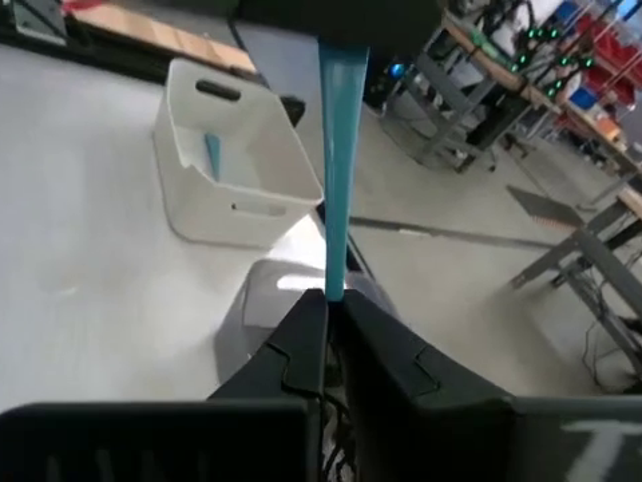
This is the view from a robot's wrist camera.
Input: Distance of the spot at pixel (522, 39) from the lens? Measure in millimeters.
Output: The depth of the spot at pixel (522, 39) is 3275 mm.
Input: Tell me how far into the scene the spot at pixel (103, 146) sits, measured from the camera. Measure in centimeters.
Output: Seen from the camera, the spot at pixel (103, 146) lies at a depth of 43 cm.
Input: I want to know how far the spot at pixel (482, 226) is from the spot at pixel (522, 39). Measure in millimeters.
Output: The Euclidean distance from the spot at pixel (482, 226) to the spot at pixel (522, 39) measures 1433 mm.
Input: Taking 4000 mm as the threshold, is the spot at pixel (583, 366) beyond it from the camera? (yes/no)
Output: no
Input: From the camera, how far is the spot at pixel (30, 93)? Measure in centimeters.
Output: From the viewpoint of this photo, the spot at pixel (30, 93) is 42 cm away.
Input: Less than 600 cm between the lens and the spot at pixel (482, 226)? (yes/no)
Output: yes
